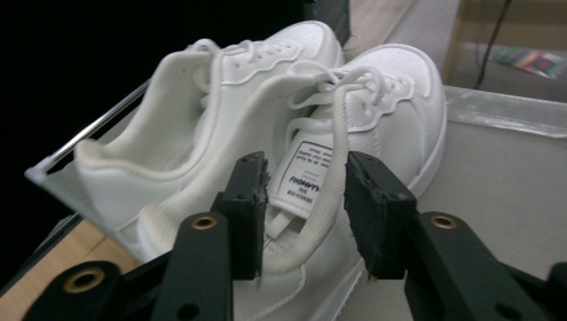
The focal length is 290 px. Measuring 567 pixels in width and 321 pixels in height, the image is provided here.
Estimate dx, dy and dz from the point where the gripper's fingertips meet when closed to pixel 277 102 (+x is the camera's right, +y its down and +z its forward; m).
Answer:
(-0.012, -0.039, 0.051)

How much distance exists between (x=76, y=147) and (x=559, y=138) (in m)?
0.329

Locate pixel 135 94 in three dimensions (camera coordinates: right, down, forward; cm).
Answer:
(-20.1, -9.0, 39.6)

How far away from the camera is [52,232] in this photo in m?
1.104

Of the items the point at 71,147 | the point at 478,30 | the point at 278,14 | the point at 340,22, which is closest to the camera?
the point at 71,147

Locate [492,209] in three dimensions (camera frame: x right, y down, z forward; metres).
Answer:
(0.142, 0.033, 0.196)

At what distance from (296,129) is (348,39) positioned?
2021mm

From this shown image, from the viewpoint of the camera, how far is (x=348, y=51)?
1.893 metres

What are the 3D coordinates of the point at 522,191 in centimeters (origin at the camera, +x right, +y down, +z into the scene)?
(16.5, 2.2, 19.9)

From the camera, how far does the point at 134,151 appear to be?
0.202m

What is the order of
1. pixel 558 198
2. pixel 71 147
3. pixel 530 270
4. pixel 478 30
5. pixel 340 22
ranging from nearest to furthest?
1. pixel 530 270
2. pixel 558 198
3. pixel 71 147
4. pixel 478 30
5. pixel 340 22

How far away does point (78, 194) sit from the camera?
0.277 m

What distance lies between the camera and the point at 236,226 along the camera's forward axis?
7.5 cm

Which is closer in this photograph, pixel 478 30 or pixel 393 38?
pixel 478 30

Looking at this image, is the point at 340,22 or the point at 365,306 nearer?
the point at 365,306

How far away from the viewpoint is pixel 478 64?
124.2 cm

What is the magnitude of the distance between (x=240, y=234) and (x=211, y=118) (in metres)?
0.112

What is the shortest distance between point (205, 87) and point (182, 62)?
34mm

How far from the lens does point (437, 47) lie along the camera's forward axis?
172.4 cm

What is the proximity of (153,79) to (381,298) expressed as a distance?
0.209 metres

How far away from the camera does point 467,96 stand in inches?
10.17

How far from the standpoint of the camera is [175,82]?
21.5 cm

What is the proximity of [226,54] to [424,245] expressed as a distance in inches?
6.35

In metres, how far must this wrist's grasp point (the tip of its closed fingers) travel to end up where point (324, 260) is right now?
0.042

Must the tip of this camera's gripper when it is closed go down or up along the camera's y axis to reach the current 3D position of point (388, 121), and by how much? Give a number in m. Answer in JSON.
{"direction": "up", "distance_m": 0.029}

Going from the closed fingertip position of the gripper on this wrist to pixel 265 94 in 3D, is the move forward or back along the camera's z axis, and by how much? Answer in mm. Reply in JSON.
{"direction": "forward", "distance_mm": 43}

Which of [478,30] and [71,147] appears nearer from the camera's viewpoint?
[71,147]
